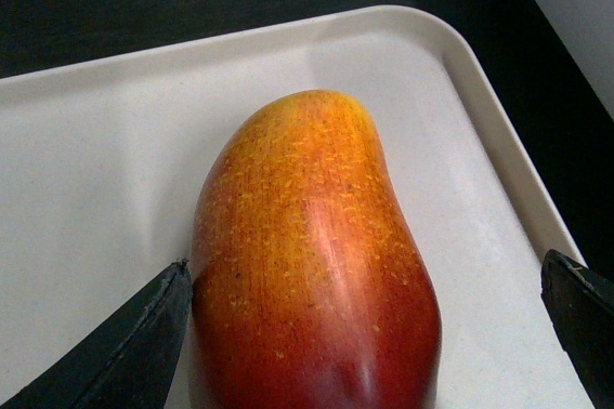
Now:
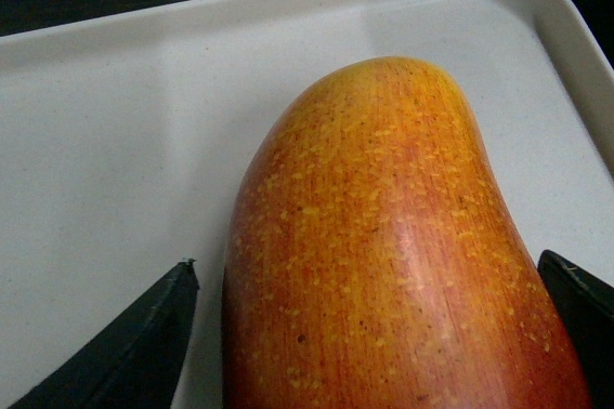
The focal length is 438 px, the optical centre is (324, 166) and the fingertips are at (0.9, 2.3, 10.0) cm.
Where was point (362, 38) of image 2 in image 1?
[307, 72]
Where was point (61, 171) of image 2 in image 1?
[61, 183]
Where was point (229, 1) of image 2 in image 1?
[198, 46]
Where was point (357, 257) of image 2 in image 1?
[275, 223]
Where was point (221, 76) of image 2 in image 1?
[193, 104]
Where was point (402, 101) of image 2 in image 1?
[314, 121]
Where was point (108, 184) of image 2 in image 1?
[101, 192]
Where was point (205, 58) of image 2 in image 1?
[179, 91]
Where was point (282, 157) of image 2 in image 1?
[230, 162]
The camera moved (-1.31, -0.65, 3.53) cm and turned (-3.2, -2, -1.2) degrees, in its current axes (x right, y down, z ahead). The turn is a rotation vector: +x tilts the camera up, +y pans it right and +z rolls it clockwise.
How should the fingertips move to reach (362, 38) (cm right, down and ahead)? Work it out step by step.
Match in image 1: (307, 72)
Lens distortion: small
Without the rotation = (307, 72) rotated by (3.2, 2, 1.2) degrees = (324, 46)
Parallax in x = 324 − 362 = -38 px
Pixels from centre = 324 − 324 = 0 px
Depth = (focal length × move right − pixels from centre × move ahead) / parallax = (438 × (-1.31) − 0 × 3.53) / (-38) = (-573.78 − 0) / (-38) = -573.78 / (-38) = 15.1 cm
Right of the camera = (x − centre x) × depth / focal length = (362 − 324) × 15.1 / 438 = 1.3 cm
Down from the camera = (y − centre y) × depth / focal length = (38 − 166) × 15.1 / 438 = -4.4 cm
Offset = (right, down, depth) − fingertips = (1.3, -4.4, 15.1) − (0.9, 2.3, 10.0) = (0.4, -6.7, 5.1) cm
Between the fingers? no
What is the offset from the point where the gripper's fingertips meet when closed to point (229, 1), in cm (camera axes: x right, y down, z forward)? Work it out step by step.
Match in image 1: (198, 46)
Lens distortion: small
Without the rotation = (198, 46) rotated by (3.2, 2, 1.2) degrees = (215, 18)
Parallax in y = 18 − 1 = 17 px
Pixels from centre = 18 − 166 = -148 px
Depth = (focal length × move down − pixels from centre × move ahead) / parallax = (438 × (-0.65) − (-148) × 3.53) / 17 = (-284.7 − (-522.44)) / 17 = 237.74 / 17 = 14.0 cm
Right of the camera = (x − centre x) × depth / focal length = (229 − 324) × 14.0 / 438 = -3.0 cm
Down from the camera = (y − centre y) × depth / focal length = (1 − 166) × 14.0 / 438 = -5.3 cm
Offset = (right, down, depth) − fingertips = (-3.0, -5.3, 14.0) − (0.9, 2.3, 10.0) = (-3.9, -7.6, 4.0) cm
Between the fingers? no
